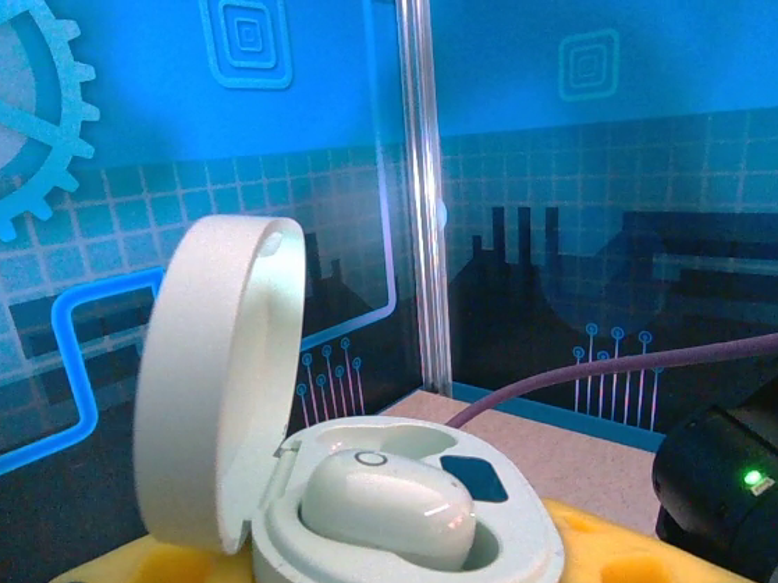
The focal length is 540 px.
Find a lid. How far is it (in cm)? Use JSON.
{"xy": [221, 348], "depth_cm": 6.0}
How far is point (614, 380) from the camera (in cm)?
76.5
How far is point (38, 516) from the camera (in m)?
0.53
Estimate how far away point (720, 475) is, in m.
0.18
